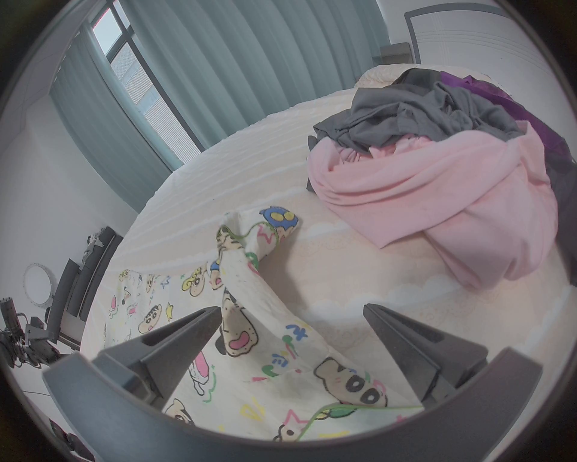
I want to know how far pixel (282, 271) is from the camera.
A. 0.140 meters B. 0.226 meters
A
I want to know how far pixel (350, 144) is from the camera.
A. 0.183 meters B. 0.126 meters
A
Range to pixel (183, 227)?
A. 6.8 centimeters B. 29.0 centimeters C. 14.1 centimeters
B
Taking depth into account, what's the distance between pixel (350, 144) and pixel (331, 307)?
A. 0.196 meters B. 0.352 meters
A
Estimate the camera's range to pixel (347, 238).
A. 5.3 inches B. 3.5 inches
A
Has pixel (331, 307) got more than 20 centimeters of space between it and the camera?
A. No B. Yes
A
